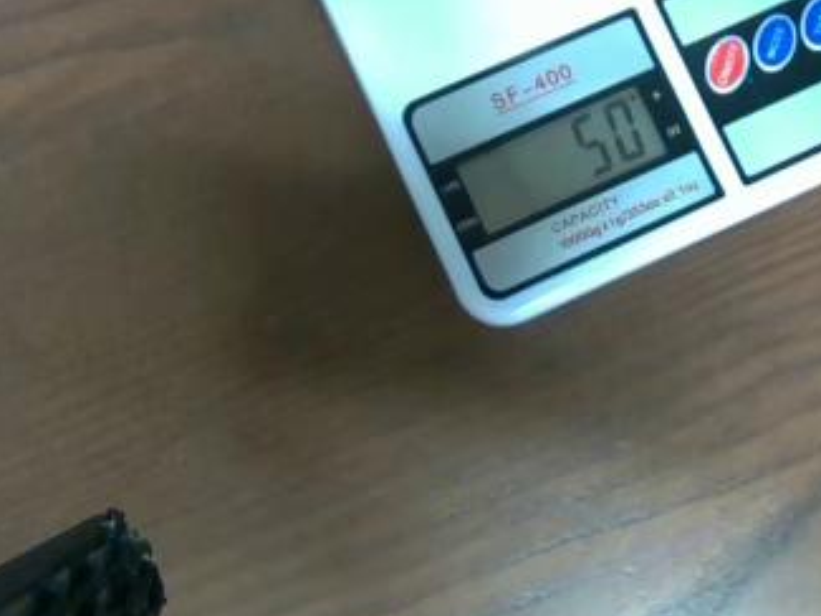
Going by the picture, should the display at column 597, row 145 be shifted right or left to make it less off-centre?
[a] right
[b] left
b

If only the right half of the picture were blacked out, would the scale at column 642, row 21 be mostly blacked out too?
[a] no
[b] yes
b

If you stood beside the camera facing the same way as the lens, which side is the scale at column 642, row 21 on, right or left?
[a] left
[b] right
b

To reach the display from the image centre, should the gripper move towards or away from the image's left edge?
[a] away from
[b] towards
a

